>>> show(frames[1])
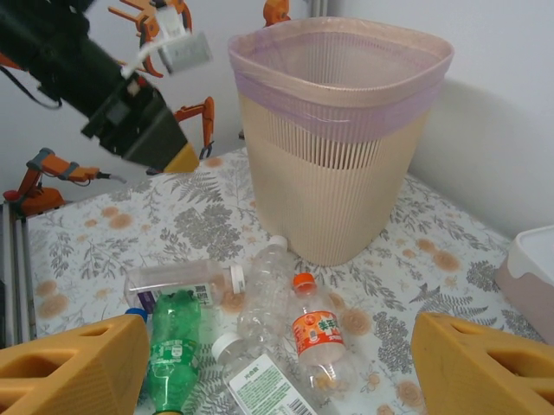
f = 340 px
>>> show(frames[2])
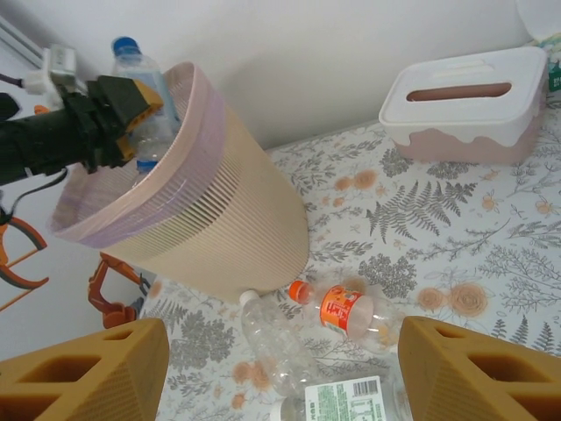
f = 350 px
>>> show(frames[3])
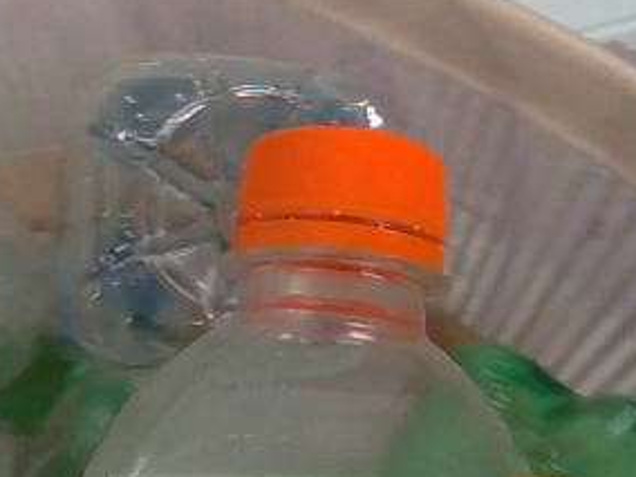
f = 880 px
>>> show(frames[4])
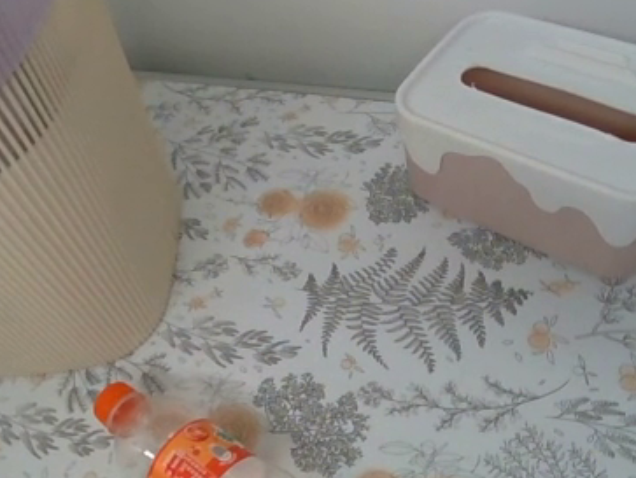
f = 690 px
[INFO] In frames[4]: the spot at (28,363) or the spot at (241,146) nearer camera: spot at (28,363)
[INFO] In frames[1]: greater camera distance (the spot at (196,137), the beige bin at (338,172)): spot at (196,137)
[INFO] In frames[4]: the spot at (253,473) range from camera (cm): 37.4
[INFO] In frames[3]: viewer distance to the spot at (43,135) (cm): 24.1
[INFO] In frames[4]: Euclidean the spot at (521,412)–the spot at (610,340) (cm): 7.6
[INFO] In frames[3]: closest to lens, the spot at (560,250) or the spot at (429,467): spot at (429,467)
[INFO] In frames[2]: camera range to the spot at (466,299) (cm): 39.7
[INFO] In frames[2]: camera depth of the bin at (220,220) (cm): 42.5
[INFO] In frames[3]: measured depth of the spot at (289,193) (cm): 11.3
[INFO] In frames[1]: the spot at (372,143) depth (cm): 38.3
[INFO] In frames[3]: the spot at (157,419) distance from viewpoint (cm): 10.1
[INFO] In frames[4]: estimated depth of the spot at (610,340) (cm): 44.3
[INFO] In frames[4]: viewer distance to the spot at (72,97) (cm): 36.9
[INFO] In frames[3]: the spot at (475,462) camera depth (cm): 10.1
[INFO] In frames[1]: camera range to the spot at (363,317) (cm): 47.5
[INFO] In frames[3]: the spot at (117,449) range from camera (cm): 10.3
